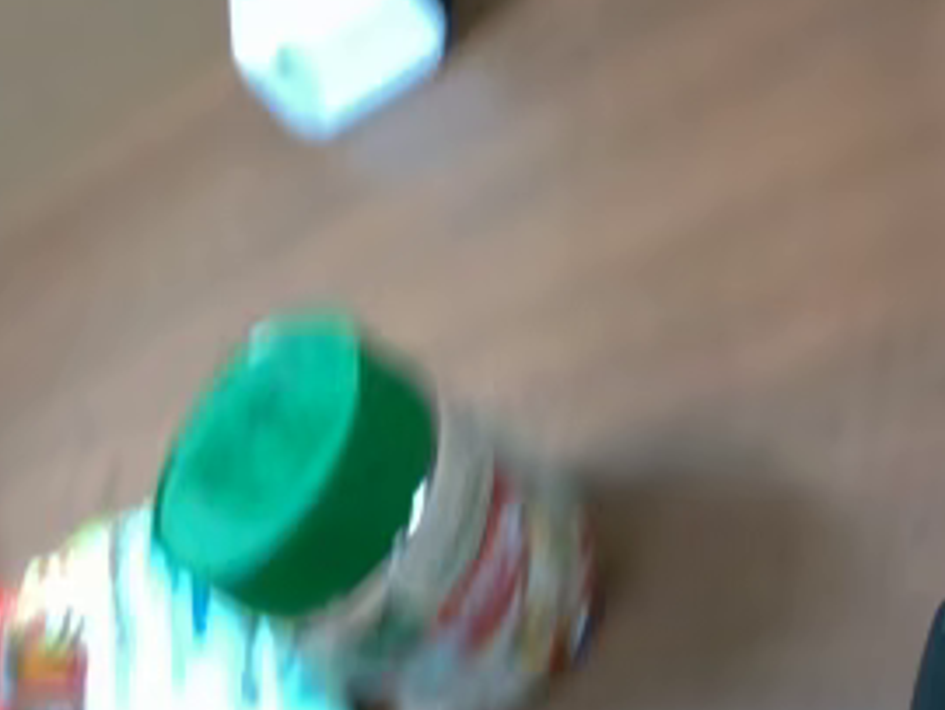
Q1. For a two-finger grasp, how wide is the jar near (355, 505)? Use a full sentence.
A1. The jar near (355, 505) has a width of 6.0cm.

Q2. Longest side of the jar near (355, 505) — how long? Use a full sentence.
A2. The maximum extent of the jar near (355, 505) is roughly 10.2cm.

